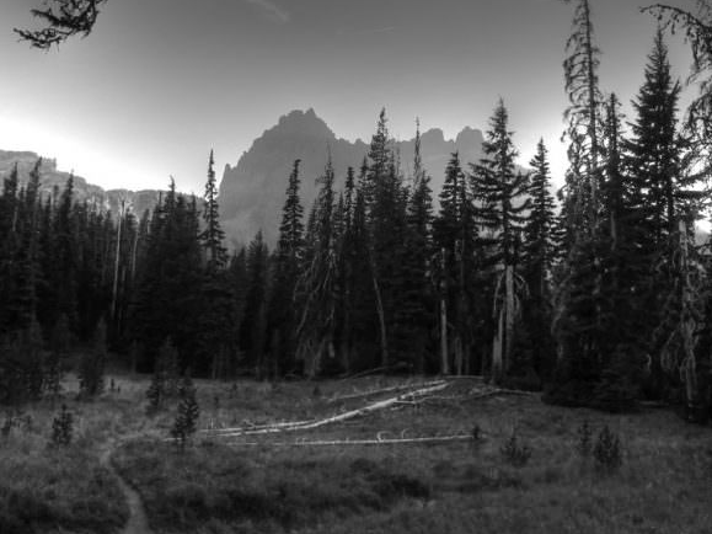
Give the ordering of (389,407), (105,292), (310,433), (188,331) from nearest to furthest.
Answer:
(310,433) < (389,407) < (188,331) < (105,292)

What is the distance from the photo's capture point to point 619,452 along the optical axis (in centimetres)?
1602

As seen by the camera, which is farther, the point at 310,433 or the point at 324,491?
the point at 310,433

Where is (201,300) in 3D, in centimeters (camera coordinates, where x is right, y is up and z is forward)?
(-1496, -326, 4905)

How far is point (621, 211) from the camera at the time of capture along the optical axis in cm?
2911

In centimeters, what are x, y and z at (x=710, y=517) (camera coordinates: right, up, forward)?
(611, -434, 956)

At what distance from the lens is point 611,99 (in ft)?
91.6

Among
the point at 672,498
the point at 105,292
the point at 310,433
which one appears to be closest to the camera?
the point at 672,498

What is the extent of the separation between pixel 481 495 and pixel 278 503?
5.24m

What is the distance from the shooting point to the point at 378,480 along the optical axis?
1544cm

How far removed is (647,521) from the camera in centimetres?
960

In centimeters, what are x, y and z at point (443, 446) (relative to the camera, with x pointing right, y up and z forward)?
(324, -673, 1990)

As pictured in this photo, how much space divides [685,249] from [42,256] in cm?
5904

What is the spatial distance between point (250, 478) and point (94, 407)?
16717 mm

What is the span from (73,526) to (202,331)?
121ft

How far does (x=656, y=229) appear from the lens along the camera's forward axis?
1208 inches

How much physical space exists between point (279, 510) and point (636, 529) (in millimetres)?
8355

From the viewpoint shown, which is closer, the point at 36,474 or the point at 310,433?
the point at 36,474

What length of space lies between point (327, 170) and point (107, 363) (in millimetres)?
30890

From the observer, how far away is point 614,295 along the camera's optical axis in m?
26.5

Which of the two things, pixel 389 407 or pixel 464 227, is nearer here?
pixel 389 407

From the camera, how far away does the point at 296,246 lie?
177 feet

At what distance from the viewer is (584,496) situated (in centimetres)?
1162
